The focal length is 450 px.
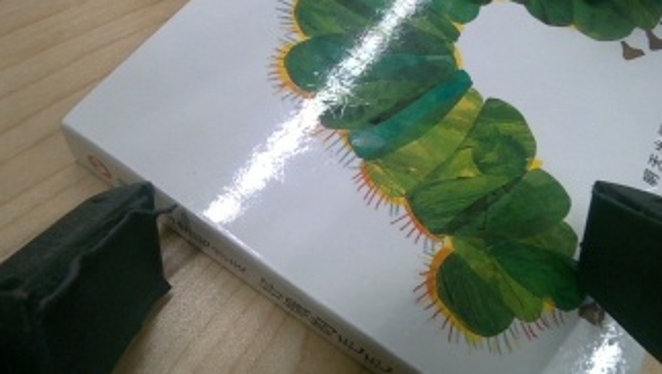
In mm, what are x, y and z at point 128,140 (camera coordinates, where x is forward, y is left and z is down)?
(85, 39, -9)

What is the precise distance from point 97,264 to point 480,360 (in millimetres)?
67

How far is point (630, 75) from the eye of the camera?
11.9 cm

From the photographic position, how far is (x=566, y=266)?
0.302 ft

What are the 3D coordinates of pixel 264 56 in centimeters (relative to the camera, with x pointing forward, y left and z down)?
(9.6, 1.5, -2.8)

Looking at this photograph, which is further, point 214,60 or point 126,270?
point 214,60

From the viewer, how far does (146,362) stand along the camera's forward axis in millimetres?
90

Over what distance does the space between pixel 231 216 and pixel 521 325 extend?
59 millimetres

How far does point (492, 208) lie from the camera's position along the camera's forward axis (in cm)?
9.4

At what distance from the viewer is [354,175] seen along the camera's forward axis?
0.090m

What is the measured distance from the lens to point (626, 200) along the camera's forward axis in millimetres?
77

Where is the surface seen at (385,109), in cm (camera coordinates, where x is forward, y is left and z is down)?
(9.7, -1.2, -1.7)

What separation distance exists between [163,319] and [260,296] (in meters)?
0.021

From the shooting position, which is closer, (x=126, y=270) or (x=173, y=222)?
(x=126, y=270)

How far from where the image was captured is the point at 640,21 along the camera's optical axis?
128 mm

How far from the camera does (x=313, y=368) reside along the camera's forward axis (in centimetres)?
9.8

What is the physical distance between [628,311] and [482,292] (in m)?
0.024

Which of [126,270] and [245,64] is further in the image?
[245,64]

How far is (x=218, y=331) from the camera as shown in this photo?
9.6 centimetres

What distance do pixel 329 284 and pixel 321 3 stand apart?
2.55 inches

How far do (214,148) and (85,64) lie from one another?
0.203 ft
